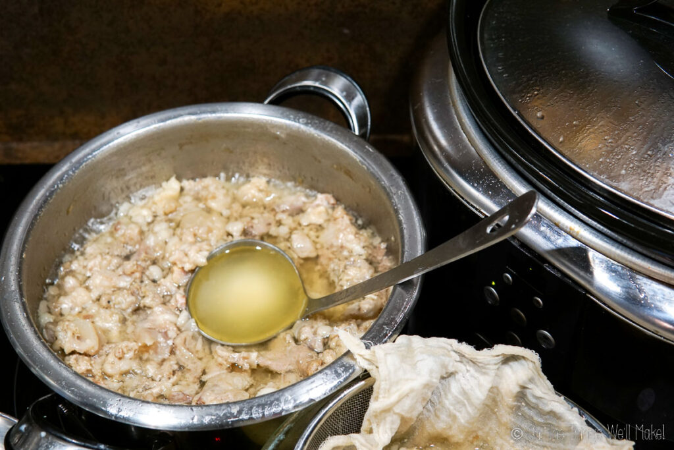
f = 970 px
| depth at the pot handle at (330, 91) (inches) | 29 |
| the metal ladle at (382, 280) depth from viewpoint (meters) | 0.64 |
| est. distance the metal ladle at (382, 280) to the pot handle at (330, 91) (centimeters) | 16 |
